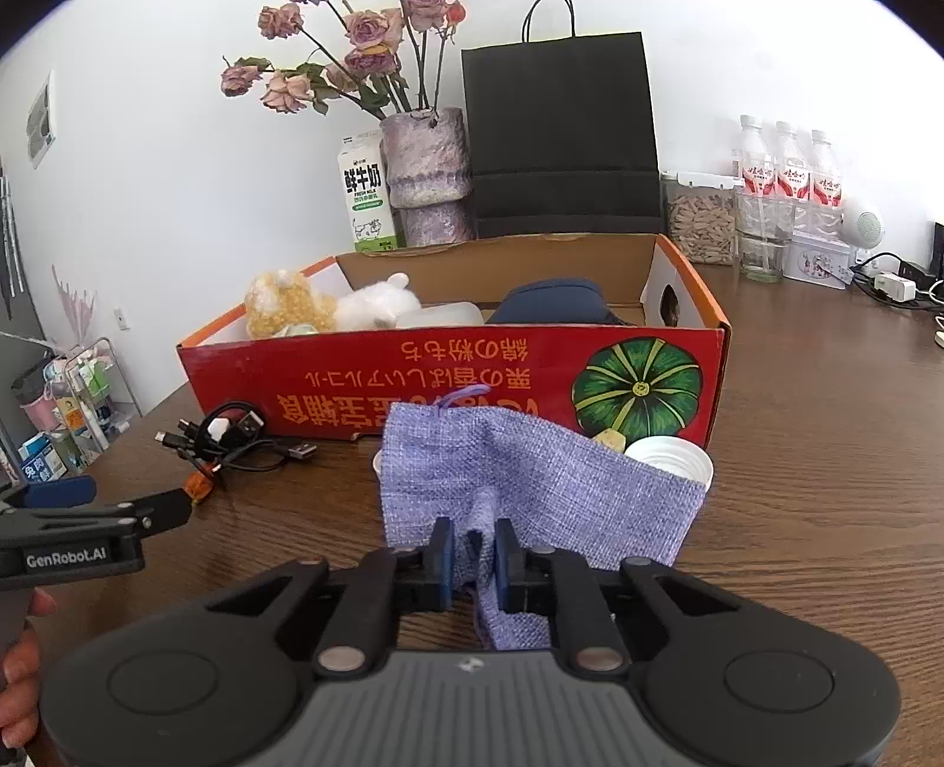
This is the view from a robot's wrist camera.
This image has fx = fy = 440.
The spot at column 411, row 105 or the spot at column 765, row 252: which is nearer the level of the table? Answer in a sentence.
Of the spot at column 411, row 105 and the spot at column 765, row 252, the spot at column 765, row 252 is lower.
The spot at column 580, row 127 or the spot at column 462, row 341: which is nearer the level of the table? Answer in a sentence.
Of the spot at column 580, row 127 and the spot at column 462, row 341, the spot at column 462, row 341 is lower.
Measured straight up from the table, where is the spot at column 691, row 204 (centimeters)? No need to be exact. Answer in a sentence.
The spot at column 691, row 204 is 8 cm above the table.
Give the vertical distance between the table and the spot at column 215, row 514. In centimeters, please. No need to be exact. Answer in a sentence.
The spot at column 215, row 514 is 0 cm above the table.
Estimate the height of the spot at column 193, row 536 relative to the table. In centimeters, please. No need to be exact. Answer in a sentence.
Relative to the table, the height of the spot at column 193, row 536 is 0 cm.
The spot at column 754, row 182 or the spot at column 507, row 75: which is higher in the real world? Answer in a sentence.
Of the spot at column 754, row 182 and the spot at column 507, row 75, the spot at column 507, row 75 is higher.
